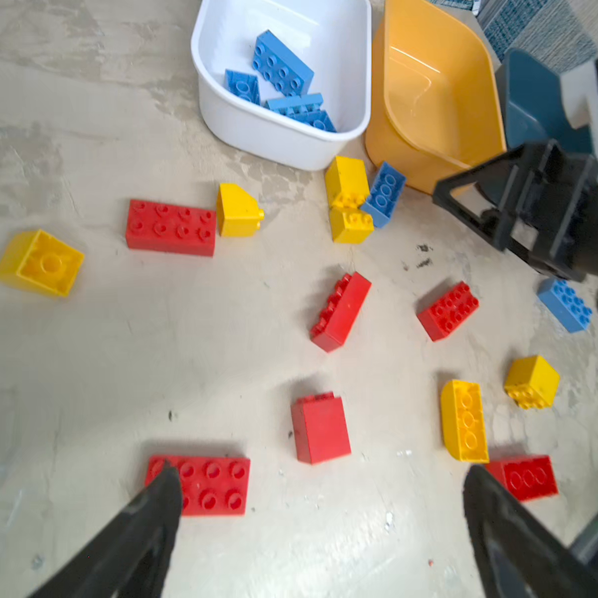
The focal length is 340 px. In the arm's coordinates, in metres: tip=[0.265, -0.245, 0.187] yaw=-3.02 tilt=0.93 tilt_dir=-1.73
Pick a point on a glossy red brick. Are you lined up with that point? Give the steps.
Glossy red brick: at (213, 476)
Spot straight below the gripper: (237, 462)
Gap right in the image ≈ -0.015 m
Gap up in the image ≈ -0.007 m
Image right, in the arm's axes = (cos(yaw), sin(yaw)) = (cos(-3.02), sin(-3.02)) = (-0.993, -0.121)
Image up, in the arm's axes = (-sin(yaw), cos(yaw)) = (0.121, -0.993)
Move = gap right × image right + gap up × image up = -0.015 × (-0.993, -0.121) + (-0.007) × (0.121, -0.993) = (0.014, 0.009) m
Goal = tip + move = (0.265, -0.245) + (0.014, 0.009) = (0.279, -0.236) m
Length of the move = √(0.014² + 0.009²) = 0.017 m
Lined up (within 0.02 m)? 0.017 < 0.02, so yes
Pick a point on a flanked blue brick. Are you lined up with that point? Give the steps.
Flanked blue brick: at (378, 206)
Spot straight below the gripper: (237, 462)
Gap right in the image ≈ 0.122 m
Gap up in the image ≈ 0.221 m
Image right, in the arm's axes = (cos(yaw), sin(yaw)) = (cos(-3.02), sin(-3.02)) = (-0.993, -0.121)
Image up, in the arm's axes = (-sin(yaw), cos(yaw)) = (0.121, -0.993)
Move = gap right × image right + gap up × image up = 0.122 × (-0.993, -0.121) + 0.221 × (0.121, -0.993) = (-0.094, -0.234) m
Goal = tip + move = (0.265, -0.245) + (-0.094, -0.234) = (0.171, -0.479) m
Length of the move = √((-0.094)² + (-0.234)²) = 0.252 m
Lined up (within 0.02 m)? 0.252 ≥ 0.02, so no
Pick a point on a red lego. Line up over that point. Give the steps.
Red lego: at (176, 229)
Spot straight below the gripper: (237, 462)
Gap right in the image ≈ -0.062 m
Gap up in the image ≈ 0.153 m
Image right, in the arm's axes = (cos(yaw), sin(yaw)) = (cos(-3.02), sin(-3.02)) = (-0.993, -0.121)
Image up, in the arm's axes = (-sin(yaw), cos(yaw)) = (0.121, -0.993)
Move = gap right × image right + gap up × image up = -0.062 × (-0.993, -0.121) + 0.153 × (0.121, -0.993) = (0.080, -0.144) m
Goal = tip + move = (0.265, -0.245) + (0.080, -0.144) = (0.345, -0.389) m
Length of the move = √(0.080² + (-0.144)²) = 0.165 m
Lined up already (within 0.02 m)? 0.165 ≥ 0.02, so no
